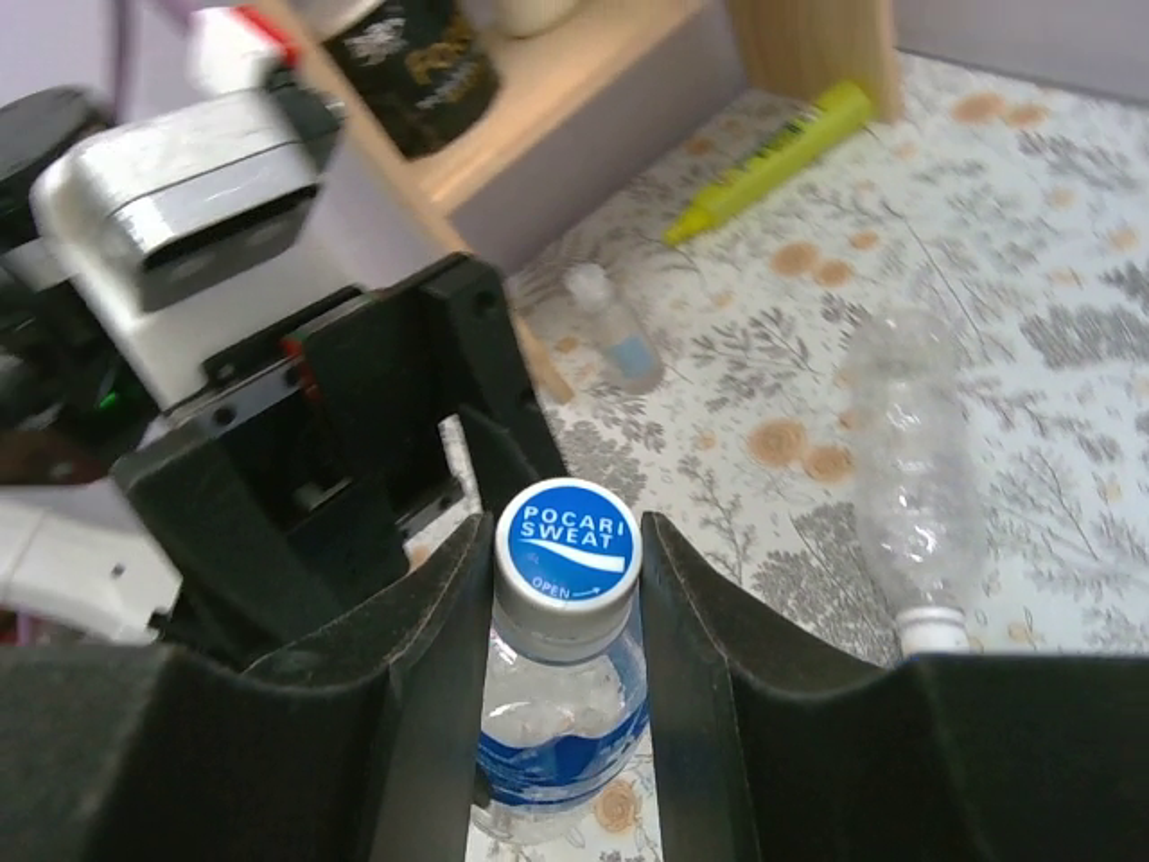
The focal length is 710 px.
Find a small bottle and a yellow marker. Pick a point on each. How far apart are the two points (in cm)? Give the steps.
Small bottle: at (629, 349), depth ~ 53.5 cm
Yellow marker: at (844, 108), depth ~ 61.6 cm
Difference in the image plane ~ 29.7 cm
Depth difference = 61.6 - 53.5 = 8.1 cm
Straight-line distance = sqrt(difference in the image plane**2 + depth difference**2) = sqrt(29.7**2 + 8.1**2) = 30.8 cm
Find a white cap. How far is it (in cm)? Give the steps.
Pixel: (568, 543)
Edges: (566, 662), (570, 478)
Size in the image = sqrt((570 - 566)**2 + (662 - 478)**2) = 184 px
True size ~ 3.6 cm
Depth = focal length * true size / size in the image = 710 * 3.6 / 184 = 13.9 cm
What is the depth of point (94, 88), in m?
0.534
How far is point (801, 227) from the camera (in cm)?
60.1
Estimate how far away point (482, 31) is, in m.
0.585
